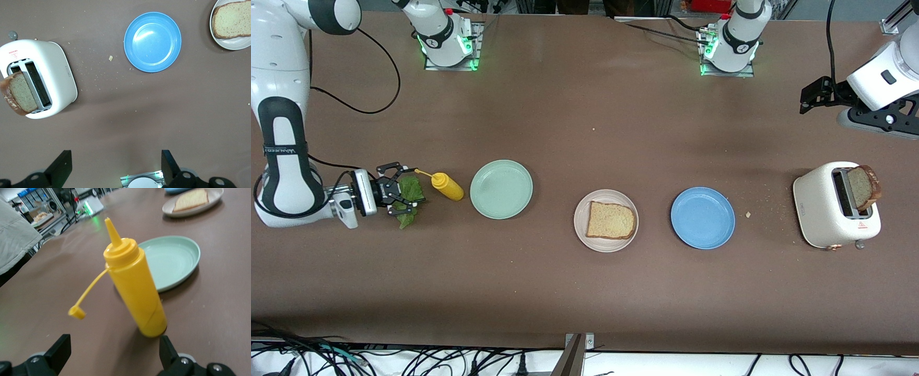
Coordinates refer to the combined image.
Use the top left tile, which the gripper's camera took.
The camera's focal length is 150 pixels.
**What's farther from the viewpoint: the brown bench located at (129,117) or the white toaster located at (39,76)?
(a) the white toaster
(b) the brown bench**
b

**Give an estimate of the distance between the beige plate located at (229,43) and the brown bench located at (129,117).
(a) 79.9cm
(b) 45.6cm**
b

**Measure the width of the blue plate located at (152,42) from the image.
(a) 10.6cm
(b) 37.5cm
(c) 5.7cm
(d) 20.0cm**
d

